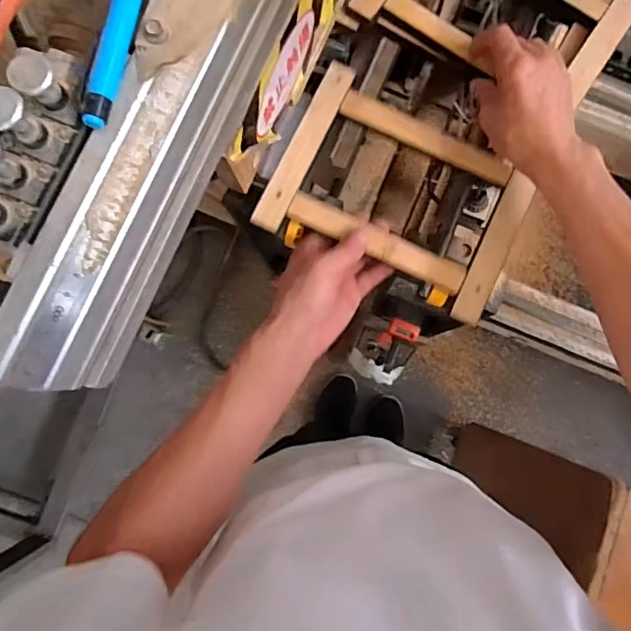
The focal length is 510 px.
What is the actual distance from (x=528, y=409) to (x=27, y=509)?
148.5cm

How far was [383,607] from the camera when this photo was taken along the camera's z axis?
249 millimetres

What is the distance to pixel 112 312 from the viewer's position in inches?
11.23

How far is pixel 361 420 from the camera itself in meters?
1.479

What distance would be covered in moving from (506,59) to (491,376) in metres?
1.230

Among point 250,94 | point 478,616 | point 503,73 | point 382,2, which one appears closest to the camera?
point 478,616

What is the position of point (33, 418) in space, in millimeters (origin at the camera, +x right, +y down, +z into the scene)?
(-765, 279, 1467)

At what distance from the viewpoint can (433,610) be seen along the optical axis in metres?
0.247

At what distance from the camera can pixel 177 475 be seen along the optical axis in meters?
0.410

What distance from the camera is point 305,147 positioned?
49.6 centimetres

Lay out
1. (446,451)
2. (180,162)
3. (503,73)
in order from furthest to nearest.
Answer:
(446,451), (503,73), (180,162)

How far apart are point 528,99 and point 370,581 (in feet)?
1.248

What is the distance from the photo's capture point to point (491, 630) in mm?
230

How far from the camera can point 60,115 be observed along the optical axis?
24.9cm

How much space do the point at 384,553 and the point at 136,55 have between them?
30.2 centimetres

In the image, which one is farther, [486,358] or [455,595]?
[486,358]

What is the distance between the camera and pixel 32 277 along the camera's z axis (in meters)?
0.247

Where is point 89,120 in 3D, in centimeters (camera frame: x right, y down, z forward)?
(-10.5, -9.2, 24.3)

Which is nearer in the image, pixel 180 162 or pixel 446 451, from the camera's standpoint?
pixel 180 162

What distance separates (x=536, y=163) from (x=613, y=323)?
0.491 ft

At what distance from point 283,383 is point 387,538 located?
0.539 feet

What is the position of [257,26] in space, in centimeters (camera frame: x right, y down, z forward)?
(-3.4, -17.7, 30.8)

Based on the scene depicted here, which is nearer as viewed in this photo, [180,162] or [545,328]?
[180,162]
